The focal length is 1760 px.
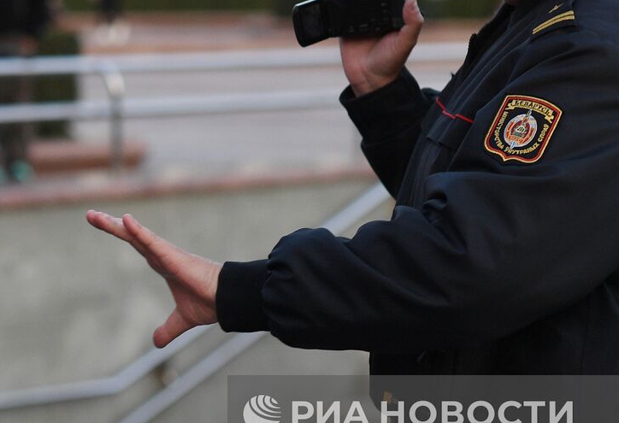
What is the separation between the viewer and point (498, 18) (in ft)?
9.90

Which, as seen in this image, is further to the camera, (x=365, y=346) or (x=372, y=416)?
(x=372, y=416)

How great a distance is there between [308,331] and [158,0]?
41629mm

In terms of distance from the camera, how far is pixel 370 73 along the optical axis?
336 cm

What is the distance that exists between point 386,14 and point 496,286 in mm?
938

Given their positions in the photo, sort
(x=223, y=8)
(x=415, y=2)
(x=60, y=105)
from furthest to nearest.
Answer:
(x=223, y=8), (x=60, y=105), (x=415, y=2)

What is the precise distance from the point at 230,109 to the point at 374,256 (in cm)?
809

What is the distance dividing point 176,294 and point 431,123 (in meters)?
0.55

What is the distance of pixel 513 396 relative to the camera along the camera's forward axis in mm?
2749

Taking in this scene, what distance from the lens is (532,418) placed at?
274 centimetres

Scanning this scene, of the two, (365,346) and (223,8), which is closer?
(365,346)

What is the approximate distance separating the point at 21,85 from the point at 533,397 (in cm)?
799

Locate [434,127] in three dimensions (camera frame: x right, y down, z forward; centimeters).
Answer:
(21, -14, 289)

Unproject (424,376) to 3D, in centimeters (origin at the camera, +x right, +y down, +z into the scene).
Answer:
(18, 26, 283)

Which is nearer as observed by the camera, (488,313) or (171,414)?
(488,313)

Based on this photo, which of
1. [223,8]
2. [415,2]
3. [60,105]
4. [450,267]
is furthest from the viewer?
[223,8]

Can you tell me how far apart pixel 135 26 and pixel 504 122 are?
3798cm

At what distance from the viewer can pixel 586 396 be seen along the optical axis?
2.70 m

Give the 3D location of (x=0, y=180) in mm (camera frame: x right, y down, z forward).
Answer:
(-1805, -179, 10184)

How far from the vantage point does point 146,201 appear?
1035cm

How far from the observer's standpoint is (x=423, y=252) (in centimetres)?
256

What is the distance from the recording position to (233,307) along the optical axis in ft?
8.87

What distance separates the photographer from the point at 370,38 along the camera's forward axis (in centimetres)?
338
